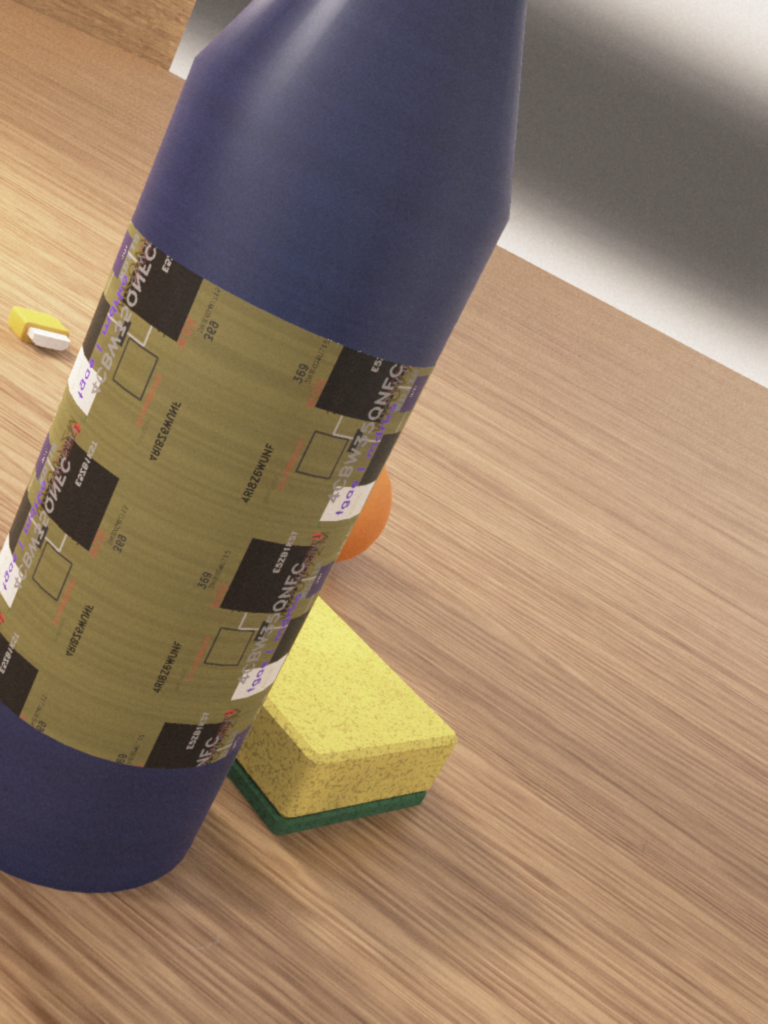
**I'm trying to tell which is farther from the camera, the plug seen at (38,329) or pixel (56,433).
Options: pixel (56,433) | the plug seen at (38,329)**
the plug seen at (38,329)

**What's the distance to pixel (475,141) from the camera position?
Options: 303 millimetres | 206 millimetres**
206 millimetres

**Pixel (214,487) is how far from the camera?
Options: 217 millimetres | 101 millimetres**
217 millimetres

**Less than 500 millimetres from the camera: is that where pixel (251,412) is?
Options: Yes | No**
Yes

**how far is the plug seen at (38,329) from pixel (214,487) in real life
Options: 674 millimetres | 426 millimetres**
426 millimetres

**What is the depth value of pixel (154,337)?
Options: 461 millimetres | 45 millimetres | 97 millimetres | 212 millimetres**
212 millimetres

**Estimate depth: pixel (282,202).
Options: 198 millimetres | 302 millimetres**
198 millimetres

**Camera-to-pixel (504,691) range?
Options: 112 millimetres | 231 millimetres | 474 millimetres**
474 millimetres

